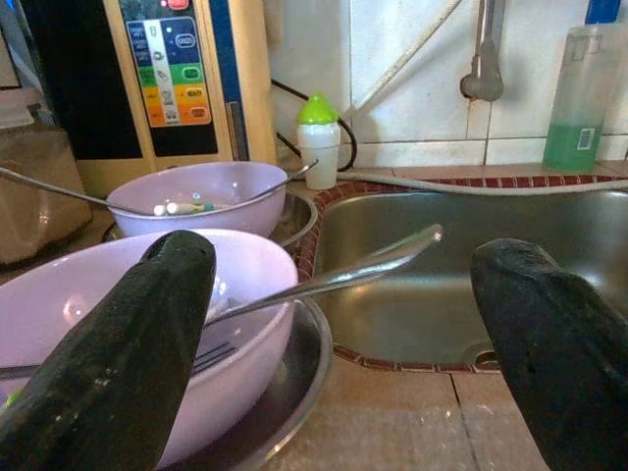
Depth-wise, point x=44, y=333 exceeds point x=576, y=362 by 4.9 inches.
Of point x=406, y=122 and point x=282, y=340, nearest the camera position is point x=282, y=340.
Along the camera's viewing axis, point x=103, y=415 is 2.2 inches out.
The depth of point x=372, y=146 is 22.4 inches.
